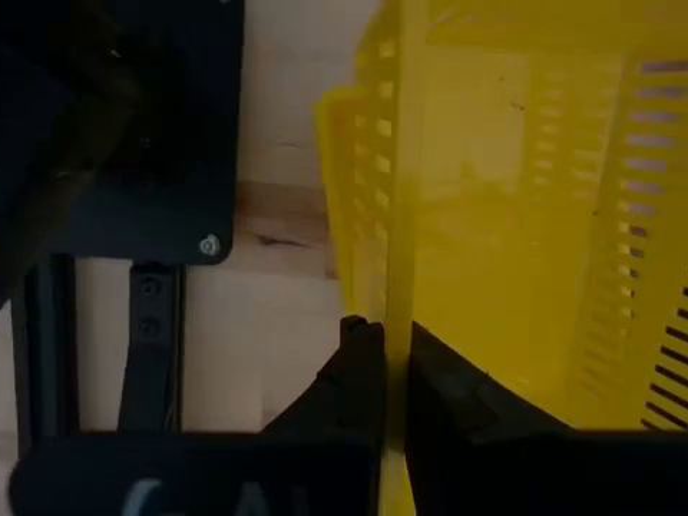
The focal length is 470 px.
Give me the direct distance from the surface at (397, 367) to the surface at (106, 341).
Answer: Approx. 211 mm
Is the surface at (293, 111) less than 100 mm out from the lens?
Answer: No
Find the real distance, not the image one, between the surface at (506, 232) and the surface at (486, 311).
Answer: Approx. 40 mm
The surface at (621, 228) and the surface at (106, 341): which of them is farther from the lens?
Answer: The surface at (106, 341)
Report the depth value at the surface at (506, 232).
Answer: Approx. 222 mm
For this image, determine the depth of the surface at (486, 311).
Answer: Approx. 229 mm
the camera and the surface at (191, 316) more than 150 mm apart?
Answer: Yes
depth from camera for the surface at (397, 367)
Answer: Approx. 85 mm
